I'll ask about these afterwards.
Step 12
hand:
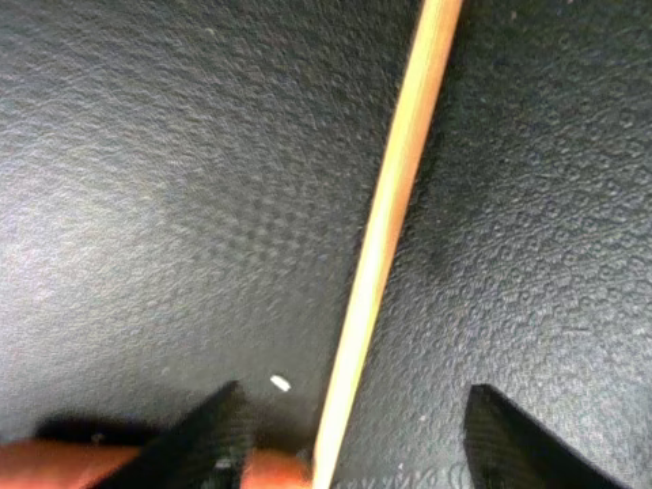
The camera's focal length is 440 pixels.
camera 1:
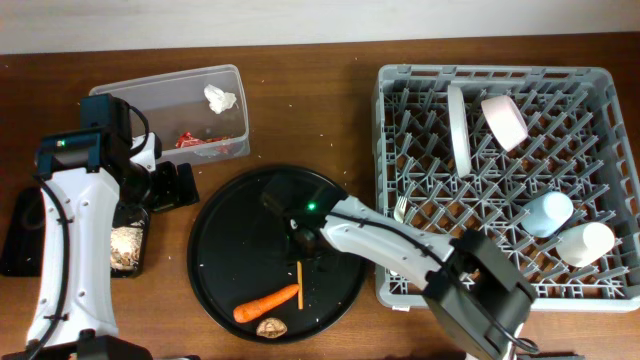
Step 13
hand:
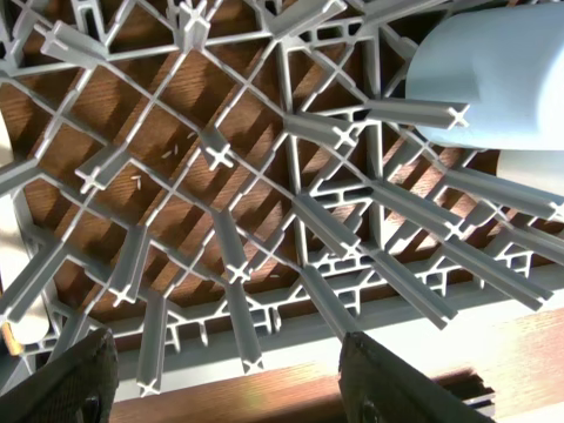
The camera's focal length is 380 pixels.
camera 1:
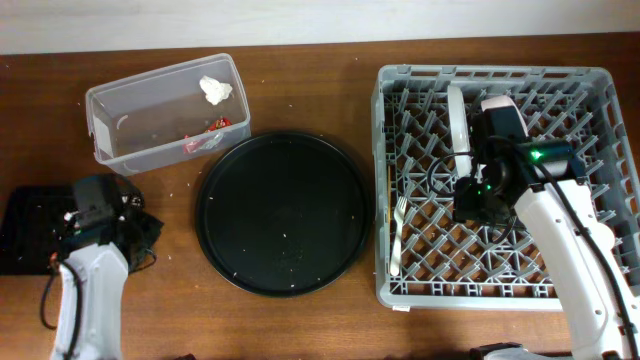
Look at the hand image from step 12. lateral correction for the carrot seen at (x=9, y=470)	Left by 12 cm.
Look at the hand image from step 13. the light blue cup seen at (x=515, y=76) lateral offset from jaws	Right by 12 cm.
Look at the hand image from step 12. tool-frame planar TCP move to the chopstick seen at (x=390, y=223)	Right by 1 cm, up by 3 cm.
